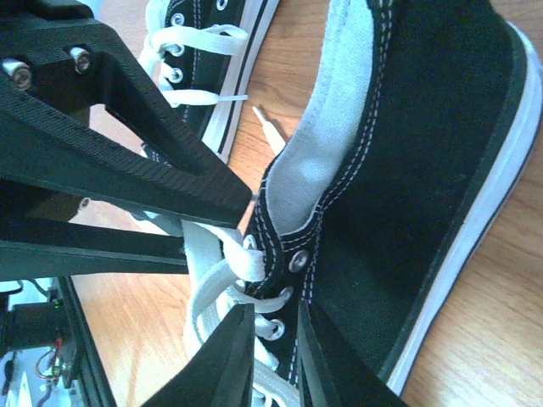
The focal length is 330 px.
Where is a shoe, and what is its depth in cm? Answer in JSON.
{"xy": [206, 42], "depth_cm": 18.9}
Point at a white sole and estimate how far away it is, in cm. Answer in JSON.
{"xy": [506, 170], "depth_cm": 10.0}
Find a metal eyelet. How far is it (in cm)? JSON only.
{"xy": [178, 19], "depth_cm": 21.9}
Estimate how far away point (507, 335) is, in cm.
11.0
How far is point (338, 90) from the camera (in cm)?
11.0
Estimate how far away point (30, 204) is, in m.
0.10
